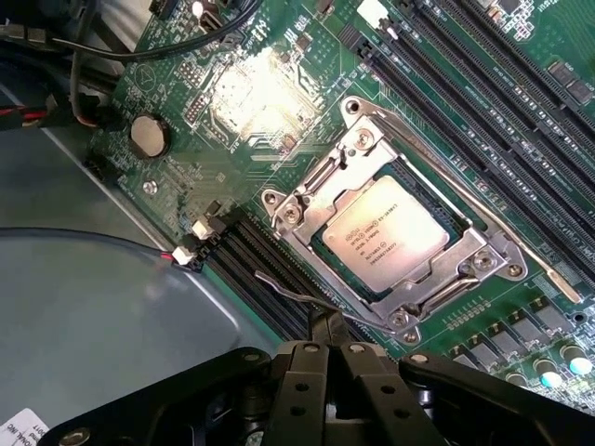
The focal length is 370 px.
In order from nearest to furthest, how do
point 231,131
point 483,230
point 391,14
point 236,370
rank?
1. point 236,370
2. point 391,14
3. point 483,230
4. point 231,131

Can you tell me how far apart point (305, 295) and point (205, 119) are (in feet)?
0.32

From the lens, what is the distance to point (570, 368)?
0.482 ft

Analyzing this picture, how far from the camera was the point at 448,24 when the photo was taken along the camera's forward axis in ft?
0.42

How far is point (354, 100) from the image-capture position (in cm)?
14.9

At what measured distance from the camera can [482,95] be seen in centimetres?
13.2

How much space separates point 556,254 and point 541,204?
2.1 centimetres

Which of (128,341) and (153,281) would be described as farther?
(153,281)

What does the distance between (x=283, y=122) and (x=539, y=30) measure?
0.10 m

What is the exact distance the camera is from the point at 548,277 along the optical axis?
0.15m

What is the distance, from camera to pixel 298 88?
15.4 centimetres

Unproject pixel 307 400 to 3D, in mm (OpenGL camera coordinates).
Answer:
(2, -38, -80)

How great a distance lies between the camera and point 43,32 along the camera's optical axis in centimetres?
13.6

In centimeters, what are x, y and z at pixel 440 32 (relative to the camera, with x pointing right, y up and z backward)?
(5.0, 6.9, -12.7)

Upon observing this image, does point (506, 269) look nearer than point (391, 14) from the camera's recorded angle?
No

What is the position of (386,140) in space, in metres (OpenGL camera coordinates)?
(0.035, 0.034, -0.143)

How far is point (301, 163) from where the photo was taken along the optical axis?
0.17m

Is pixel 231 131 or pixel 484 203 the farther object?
pixel 231 131

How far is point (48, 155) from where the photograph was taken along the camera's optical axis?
189 millimetres

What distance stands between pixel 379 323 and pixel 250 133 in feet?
0.36

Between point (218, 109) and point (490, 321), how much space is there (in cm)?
15.5

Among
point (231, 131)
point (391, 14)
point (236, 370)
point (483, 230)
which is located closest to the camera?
point (236, 370)

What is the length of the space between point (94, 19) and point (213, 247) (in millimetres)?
139
